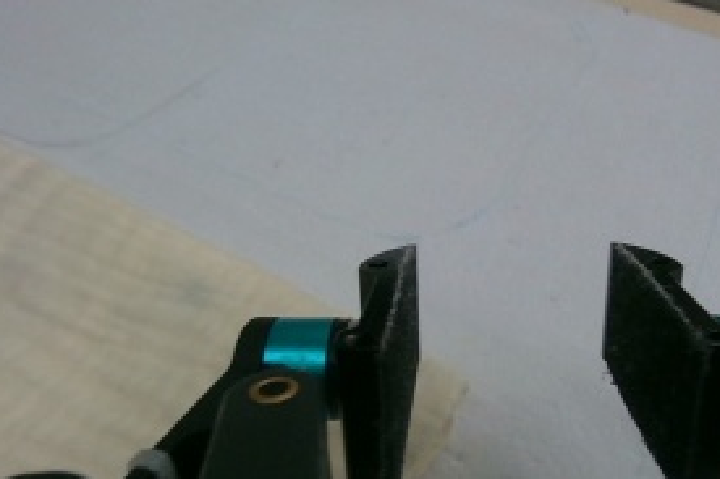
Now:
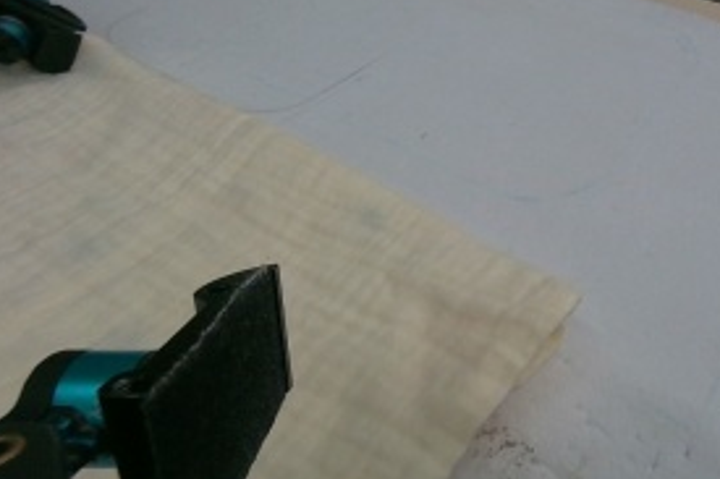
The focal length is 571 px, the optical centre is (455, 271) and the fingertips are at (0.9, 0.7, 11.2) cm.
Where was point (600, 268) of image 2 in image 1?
[497, 323]
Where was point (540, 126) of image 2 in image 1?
[419, 142]
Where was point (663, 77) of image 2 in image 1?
[558, 72]
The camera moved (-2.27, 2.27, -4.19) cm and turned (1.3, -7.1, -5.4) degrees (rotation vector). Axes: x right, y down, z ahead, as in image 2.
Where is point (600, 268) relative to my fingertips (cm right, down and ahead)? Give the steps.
In image 1: (497, 323)
Lens distortion: small
With the camera's turn undone = (497, 323) rotated by (-1.3, 7.1, 5.4) degrees = (563, 344)
Shift in y = 344 − 268 = 76 px
Pixels from centre = 344 − 271 = 73 px
Depth = (focal length × move down − pixels from centre × move ahead) / shift = (571 × 2.27 − 73 × (-4.19)) / 76 = (1296.17 − (-305.87)) / 76 = 1602.04 / 76 = 21.1 cm
Right of the camera = (x − centre x) × depth / focal length = (600 − 455) × 21.1 / 571 = 5.4 cm
Down from the camera = (y − centre y) × depth / focal length = (268 − 271) × 21.1 / 571 = -0.1 cm
Offset = (right, down, depth) − fingertips = (5.4, -0.1, 21.1) − (0.9, 0.7, 11.2) = (4.5, -0.8, 9.9) cm
Would closing now pinch that exact spot? no
